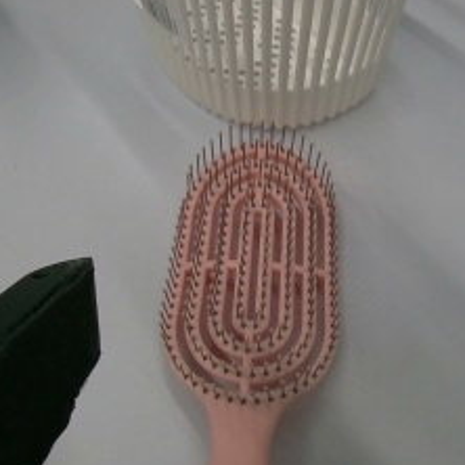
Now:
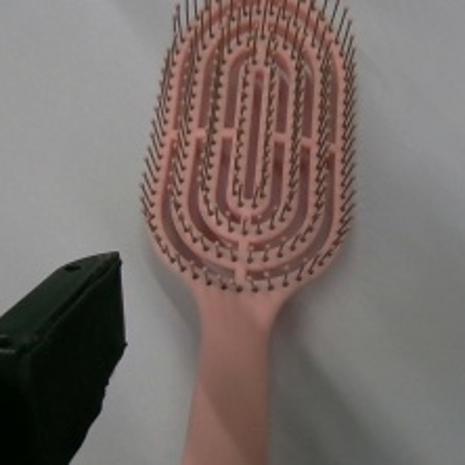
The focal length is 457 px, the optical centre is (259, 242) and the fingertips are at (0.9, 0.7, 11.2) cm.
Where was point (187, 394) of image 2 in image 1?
out of view
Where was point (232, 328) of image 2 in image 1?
[238, 437]
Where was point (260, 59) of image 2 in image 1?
[258, 202]
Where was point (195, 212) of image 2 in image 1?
[205, 333]
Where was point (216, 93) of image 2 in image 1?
[222, 230]
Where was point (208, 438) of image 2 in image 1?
out of view
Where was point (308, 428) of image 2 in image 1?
out of view
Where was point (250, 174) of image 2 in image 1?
[251, 299]
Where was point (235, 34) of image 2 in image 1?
[237, 183]
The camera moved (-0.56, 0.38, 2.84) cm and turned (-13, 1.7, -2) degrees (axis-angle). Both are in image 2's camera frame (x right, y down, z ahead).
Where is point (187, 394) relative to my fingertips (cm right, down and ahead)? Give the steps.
Same point in image 1: out of view, so can't triangulate
Depth ≈ 15.0 cm
Right of the camera = (x - centre x) * depth / focal length = (187 - 259) * 15.0 / 457 = -2.4 cm
Down from the camera = (y - centre y) * depth / focal length = (394 - 242) * 15.0 / 457 = 5.0 cm
From the fingertips = (right, down, depth) - fingertips = (-2.4, 5.0, 15.0) - (0.9, 0.7, 11.2) = (-3.3, 4.3, 3.8) cm
Would the fingertips close on that exact spot? no
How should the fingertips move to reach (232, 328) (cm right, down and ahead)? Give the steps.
Same point in image 1: (238, 437)
Lens distortion: small, but the parallax is too slight for a reliable depth
Depth ≈ 13.4 cm
Right of the camera = (x - centre x) * depth / focal length = (232 - 259) * 13.4 / 457 = -0.8 cm
Down from the camera = (y - centre y) * depth / focal length = (328 - 242) * 13.4 / 457 = 2.5 cm
From the fingertips = (right, down, depth) - fingertips = (-0.8, 2.5, 13.4) - (0.9, 0.7, 11.2) = (-1.7, 1.8, 2.2) cm
Would the fingertips close on that exact spot? no
